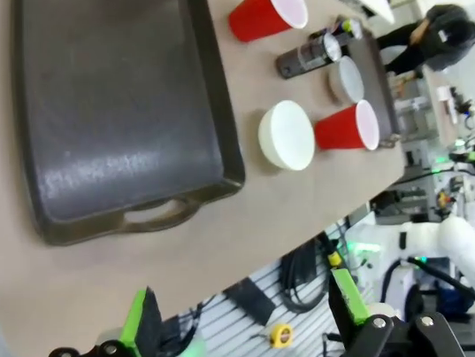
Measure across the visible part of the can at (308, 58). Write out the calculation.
Physical span ≈ 4.7 cm
Endpoints: (302, 45), (314, 69)
Apparent span = sqrt((314 - 302)^2 + (69 - 45)^2) = 27 px
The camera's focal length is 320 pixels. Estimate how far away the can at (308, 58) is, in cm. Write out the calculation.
Distance from the camera = focal length * physical span / apparent span = 320 * 4.7 / 27 = 55.7 cm
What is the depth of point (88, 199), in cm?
31.7
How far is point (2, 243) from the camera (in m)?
0.246
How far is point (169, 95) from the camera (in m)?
0.407
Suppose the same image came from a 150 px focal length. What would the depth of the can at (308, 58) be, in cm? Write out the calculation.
Distance from the camera = focal length * physical span / apparent span = 150 * 4.7 / 27 = 26.1 cm
